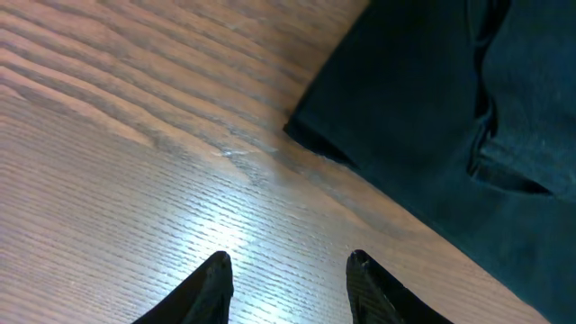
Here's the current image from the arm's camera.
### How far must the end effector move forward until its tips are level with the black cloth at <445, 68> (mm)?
around 99 mm

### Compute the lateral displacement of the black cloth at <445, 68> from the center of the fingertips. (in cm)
right: 8.7 cm

